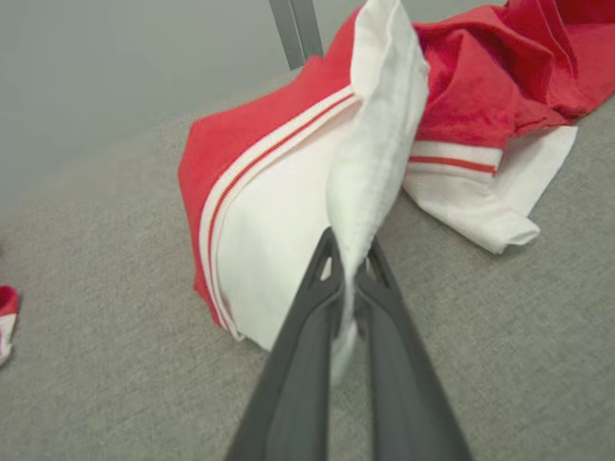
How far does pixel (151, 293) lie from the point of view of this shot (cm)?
19.5 cm
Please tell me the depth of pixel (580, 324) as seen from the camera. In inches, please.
5.2 in
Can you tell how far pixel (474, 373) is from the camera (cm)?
13.2 cm
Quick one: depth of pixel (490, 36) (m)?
0.178 m
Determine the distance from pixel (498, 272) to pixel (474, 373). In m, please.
0.048 m
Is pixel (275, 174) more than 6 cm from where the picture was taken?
Yes
